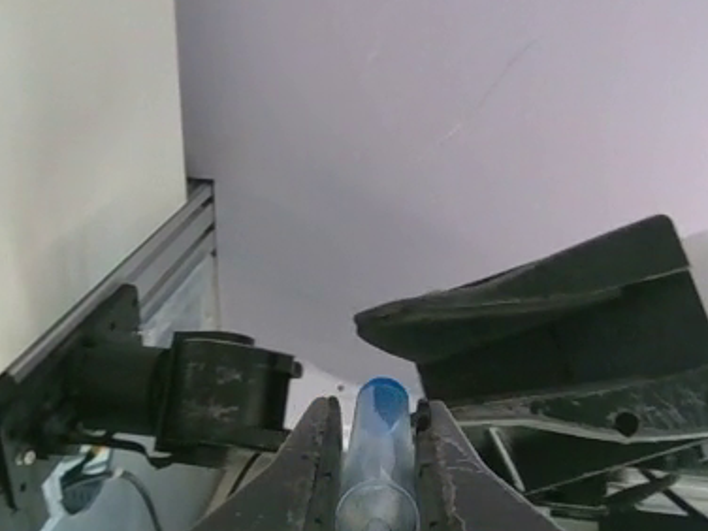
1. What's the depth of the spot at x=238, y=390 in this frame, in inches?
roughly 20.2 inches
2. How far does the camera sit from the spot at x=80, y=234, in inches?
roughly 22.4 inches
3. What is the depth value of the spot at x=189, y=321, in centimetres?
roughly 78.3 centimetres
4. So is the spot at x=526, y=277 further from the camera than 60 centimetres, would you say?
no
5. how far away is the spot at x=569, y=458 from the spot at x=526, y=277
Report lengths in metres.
roughly 0.063 metres
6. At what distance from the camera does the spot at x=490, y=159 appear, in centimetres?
roughly 77.4 centimetres
